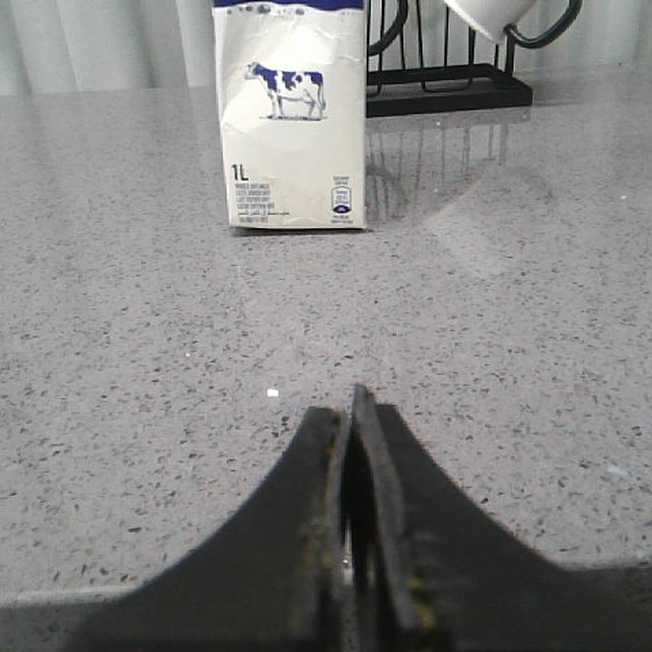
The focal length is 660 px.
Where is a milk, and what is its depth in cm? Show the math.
Position in the image: (291, 116)
Opposite edges: (218, 114), (364, 114)
Size in pixels = 364 - 218 = 146 px
Physical size ≈ 7.2 cm
Depth = focal length × physical size / size in pixels = 660 × 7.2 / 146 = 32.5 cm
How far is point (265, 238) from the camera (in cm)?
35.9
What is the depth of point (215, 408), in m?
0.23
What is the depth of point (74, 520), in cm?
18.9
